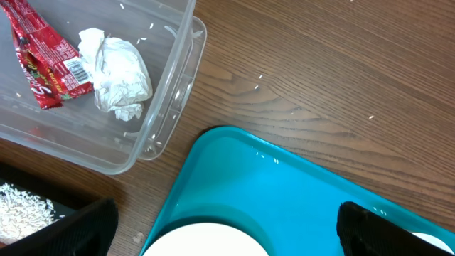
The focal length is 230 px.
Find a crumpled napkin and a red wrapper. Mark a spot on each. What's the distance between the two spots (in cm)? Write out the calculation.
Crumpled napkin: pixel (116, 71), depth ≈ 25.2 cm
Red wrapper: pixel (43, 60), depth ≈ 25.3 cm
Offset in the image plane ≈ 8.4 cm
Depth offset = 25.3 - 25.2 = 0.1 cm
Straight-line distance = √(offset in the image plane² + depth offset²) = √(8.4² + 0.1²) = 8.4 cm
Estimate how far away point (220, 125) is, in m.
0.305
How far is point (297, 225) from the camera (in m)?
0.312
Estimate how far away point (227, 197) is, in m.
0.306
